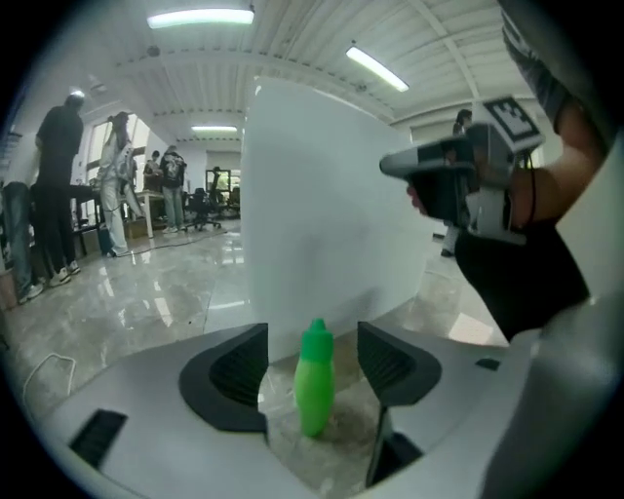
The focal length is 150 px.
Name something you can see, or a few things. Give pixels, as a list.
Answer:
- small green cleaner bottle (314, 378)

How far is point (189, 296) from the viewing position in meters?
0.49

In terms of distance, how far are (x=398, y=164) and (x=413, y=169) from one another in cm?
2.0

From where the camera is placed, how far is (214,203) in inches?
90.84

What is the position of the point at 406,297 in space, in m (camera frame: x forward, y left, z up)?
(0.516, -0.365, -0.193)

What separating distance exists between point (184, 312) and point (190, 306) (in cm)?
3.9

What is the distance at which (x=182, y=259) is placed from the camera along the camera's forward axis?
90.1 centimetres

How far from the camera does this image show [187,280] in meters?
0.63

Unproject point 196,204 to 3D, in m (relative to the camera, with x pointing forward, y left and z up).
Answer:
(2.123, 2.066, 0.796)

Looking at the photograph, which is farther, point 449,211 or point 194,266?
point 194,266

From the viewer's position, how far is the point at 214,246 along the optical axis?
1.29 metres

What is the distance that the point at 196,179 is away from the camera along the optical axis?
404.0 centimetres

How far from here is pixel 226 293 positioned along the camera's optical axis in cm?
55.0

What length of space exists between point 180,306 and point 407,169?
738 millimetres

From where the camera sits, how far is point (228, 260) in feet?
3.06

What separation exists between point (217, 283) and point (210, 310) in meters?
0.23
